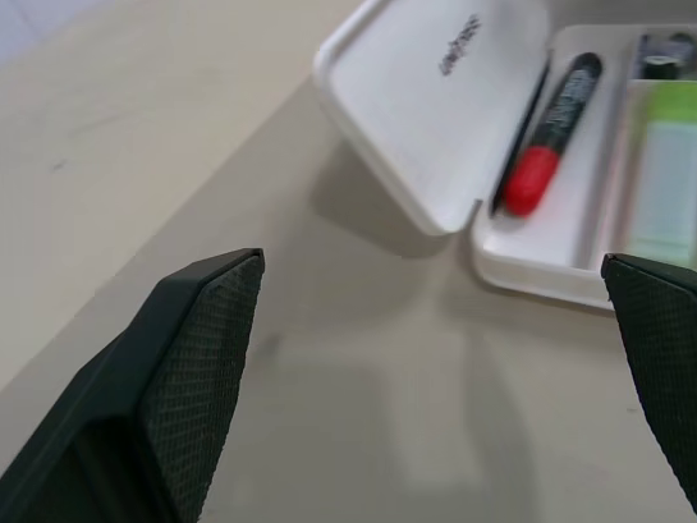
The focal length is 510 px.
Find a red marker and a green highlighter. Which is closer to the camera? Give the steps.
Red marker: at (536, 165), depth ≈ 22.4 cm
Green highlighter: at (670, 200), depth ≈ 20.0 cm
Compare the depths: 20.0 < 22.4
Closer: green highlighter
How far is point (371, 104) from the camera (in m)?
0.175
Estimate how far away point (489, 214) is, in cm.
22.2
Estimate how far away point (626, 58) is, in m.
0.290
